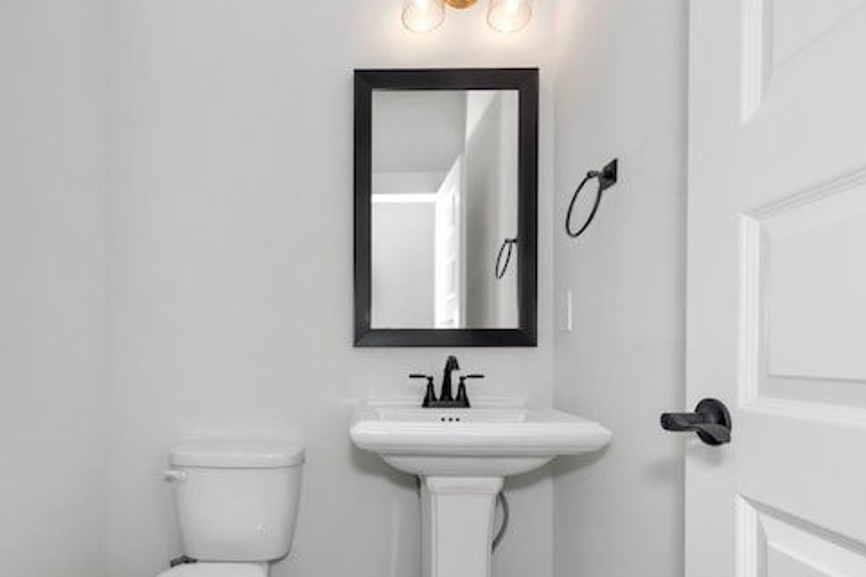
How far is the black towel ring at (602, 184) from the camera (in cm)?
132.3
